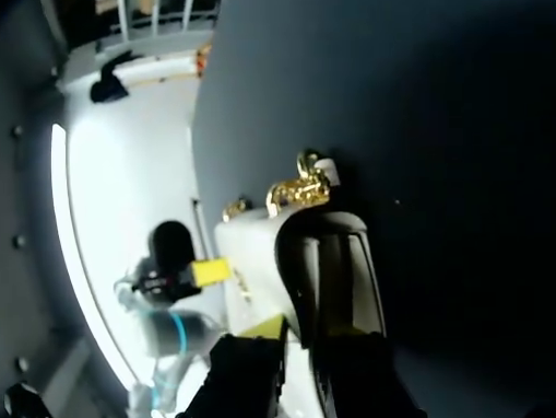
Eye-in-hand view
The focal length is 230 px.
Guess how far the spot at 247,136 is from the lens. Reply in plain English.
I'd estimate 22.1 cm.
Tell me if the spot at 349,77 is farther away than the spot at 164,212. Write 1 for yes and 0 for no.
0
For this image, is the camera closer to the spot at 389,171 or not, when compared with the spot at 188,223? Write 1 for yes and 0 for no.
1
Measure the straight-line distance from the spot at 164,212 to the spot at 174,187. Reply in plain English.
Somewhere around 28.8 cm.
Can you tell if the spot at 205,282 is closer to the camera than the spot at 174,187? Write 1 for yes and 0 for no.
1
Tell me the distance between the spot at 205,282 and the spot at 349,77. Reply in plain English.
Close to 21.1 cm.
